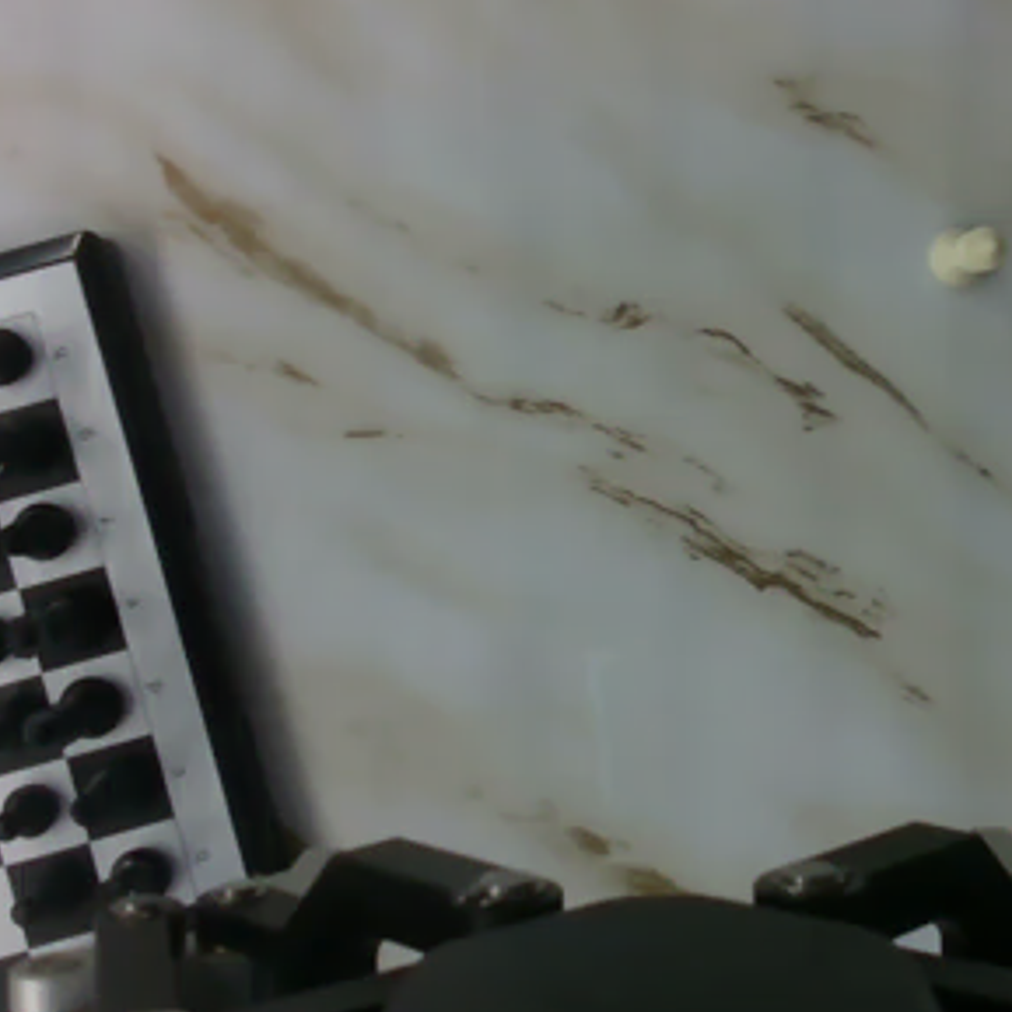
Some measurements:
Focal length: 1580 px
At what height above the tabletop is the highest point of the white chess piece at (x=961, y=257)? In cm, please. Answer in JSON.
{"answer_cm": 1.8}
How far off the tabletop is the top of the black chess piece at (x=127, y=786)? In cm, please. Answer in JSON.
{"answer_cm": 1.8}
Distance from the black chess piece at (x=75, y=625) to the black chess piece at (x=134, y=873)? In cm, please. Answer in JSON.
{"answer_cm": 6.5}
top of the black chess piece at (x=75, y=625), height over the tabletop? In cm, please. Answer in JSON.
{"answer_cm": 1.9}
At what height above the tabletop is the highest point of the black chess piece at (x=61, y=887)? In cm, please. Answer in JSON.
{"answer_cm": 1.8}
